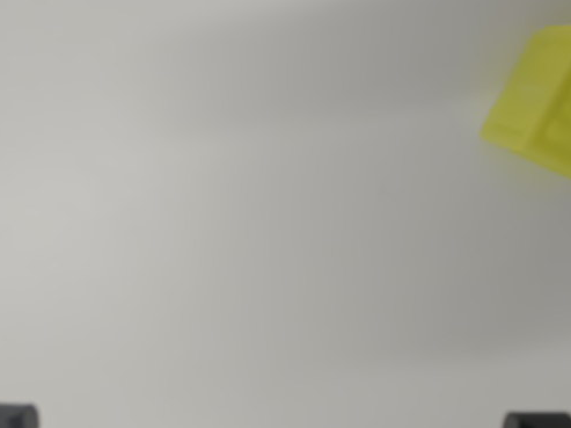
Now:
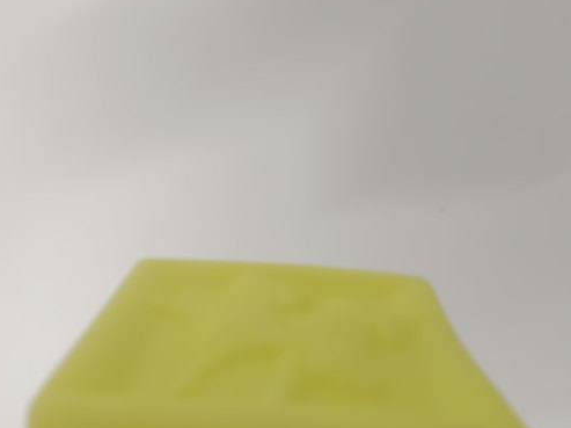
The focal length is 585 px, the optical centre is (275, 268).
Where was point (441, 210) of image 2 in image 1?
out of view
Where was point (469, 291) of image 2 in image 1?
out of view
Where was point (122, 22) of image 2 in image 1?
out of view
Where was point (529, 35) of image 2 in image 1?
out of view
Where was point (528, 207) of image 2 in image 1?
out of view
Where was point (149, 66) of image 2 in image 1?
out of view
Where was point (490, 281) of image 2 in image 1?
out of view
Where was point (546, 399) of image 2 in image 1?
out of view
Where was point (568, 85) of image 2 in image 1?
out of view
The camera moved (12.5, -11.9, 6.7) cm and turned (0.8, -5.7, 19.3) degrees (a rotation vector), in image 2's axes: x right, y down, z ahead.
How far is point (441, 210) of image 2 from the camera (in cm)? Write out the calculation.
In image 1: out of view, so can't triangulate
Depth ≈ 20.3 cm
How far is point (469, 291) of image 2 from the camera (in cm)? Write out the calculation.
In image 1: out of view, so can't triangulate
Depth ≈ 21.1 cm
